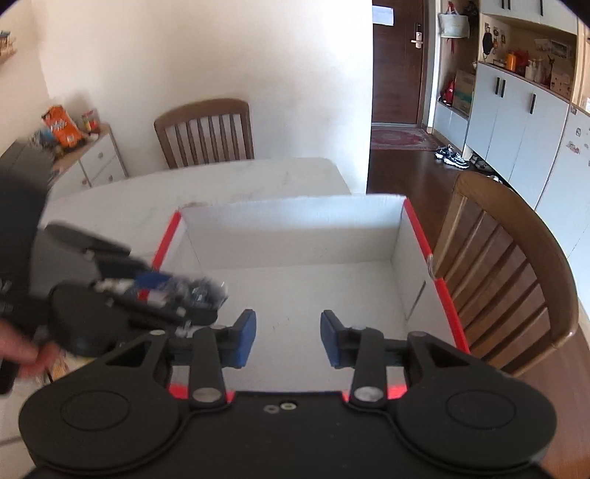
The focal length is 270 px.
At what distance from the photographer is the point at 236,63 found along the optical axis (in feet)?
3.139

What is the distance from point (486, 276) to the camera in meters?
0.527

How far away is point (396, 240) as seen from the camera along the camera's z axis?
341 mm

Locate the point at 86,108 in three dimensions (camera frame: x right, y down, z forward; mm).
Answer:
(-1040, -731, 969)

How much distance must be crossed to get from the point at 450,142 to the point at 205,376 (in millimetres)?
2939

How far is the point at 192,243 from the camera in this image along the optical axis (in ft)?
1.161

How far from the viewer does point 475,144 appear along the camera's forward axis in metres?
1.829

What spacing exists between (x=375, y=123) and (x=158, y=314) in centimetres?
308.4

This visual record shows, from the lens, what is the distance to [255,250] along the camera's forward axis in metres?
0.362

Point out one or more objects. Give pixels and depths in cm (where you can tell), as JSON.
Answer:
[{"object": "orange snack bag", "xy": [61, 127]}, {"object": "box", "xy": [332, 294], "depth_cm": 34.2}]

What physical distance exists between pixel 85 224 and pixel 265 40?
974mm

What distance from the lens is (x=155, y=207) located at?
525mm

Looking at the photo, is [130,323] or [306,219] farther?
[306,219]

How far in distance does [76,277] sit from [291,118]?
47.69 inches

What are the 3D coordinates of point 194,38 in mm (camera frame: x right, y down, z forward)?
(-401, -900, 845)

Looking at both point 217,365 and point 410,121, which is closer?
point 217,365

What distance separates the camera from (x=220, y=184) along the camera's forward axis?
55.6 cm

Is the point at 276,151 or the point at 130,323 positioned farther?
the point at 276,151
